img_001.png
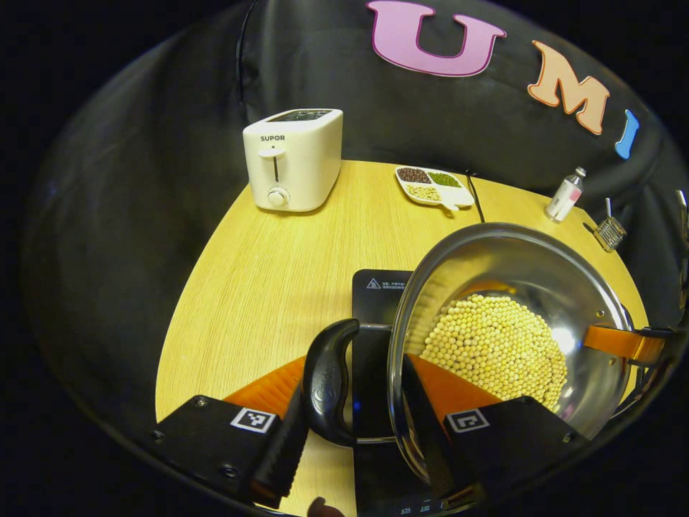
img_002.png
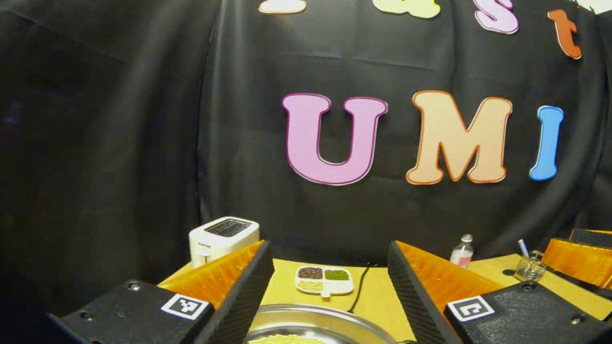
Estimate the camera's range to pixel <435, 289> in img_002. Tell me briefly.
Estimated at 9.2 cm.
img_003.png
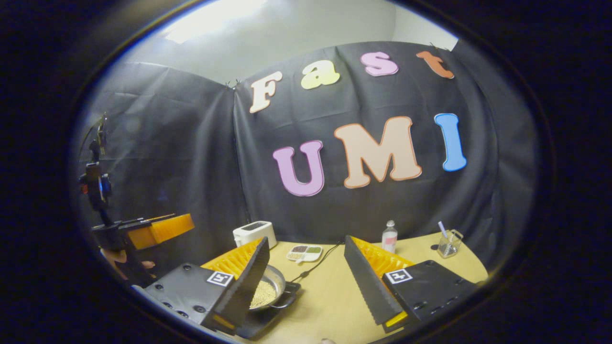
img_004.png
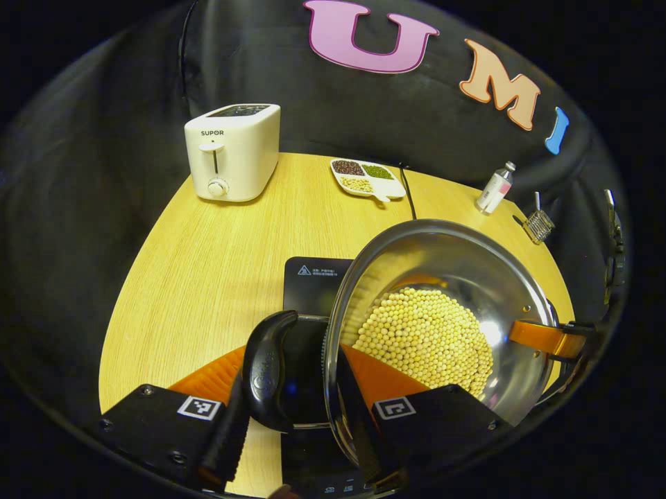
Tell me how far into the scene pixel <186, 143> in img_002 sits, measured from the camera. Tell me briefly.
About 75.7 cm from the camera.
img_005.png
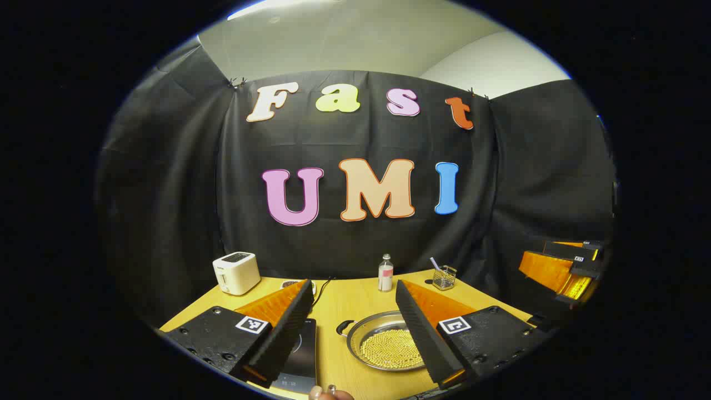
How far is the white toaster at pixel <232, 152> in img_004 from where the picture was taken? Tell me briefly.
Roughly 26.4 cm.
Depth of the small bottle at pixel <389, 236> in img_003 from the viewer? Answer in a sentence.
It's 48.2 cm away.
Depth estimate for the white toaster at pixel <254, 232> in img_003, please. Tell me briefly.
About 63.2 cm.
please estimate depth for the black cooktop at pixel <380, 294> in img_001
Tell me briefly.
21.3 cm from the camera.
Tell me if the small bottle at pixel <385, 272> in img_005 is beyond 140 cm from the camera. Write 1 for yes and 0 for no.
0
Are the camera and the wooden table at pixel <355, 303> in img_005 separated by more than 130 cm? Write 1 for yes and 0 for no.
0
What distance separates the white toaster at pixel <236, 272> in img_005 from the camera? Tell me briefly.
Looks like 52.5 cm.
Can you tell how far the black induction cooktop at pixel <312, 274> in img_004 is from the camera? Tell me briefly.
Close to 22.6 cm.
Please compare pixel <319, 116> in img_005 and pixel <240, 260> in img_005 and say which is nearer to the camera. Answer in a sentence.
Pretty sure it's pixel <240, 260> in img_005.
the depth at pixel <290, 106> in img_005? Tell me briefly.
77.5 cm from the camera.
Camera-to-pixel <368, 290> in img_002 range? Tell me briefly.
Roughly 62.3 cm.
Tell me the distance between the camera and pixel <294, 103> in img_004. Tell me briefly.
Roughly 43.6 cm from the viewpoint.
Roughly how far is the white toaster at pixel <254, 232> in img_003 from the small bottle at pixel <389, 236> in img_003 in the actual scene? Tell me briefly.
approx 57.2 cm
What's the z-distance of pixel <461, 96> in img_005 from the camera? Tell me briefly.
80.0 cm or so.
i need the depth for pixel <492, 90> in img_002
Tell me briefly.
Roughly 60.0 cm from the viewpoint.
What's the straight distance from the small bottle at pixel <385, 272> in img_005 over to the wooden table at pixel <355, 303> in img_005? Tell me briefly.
Around 18.1 cm, point to point.
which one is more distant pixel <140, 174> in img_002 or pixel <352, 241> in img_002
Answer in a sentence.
Pixel <352, 241> in img_002 is more distant.
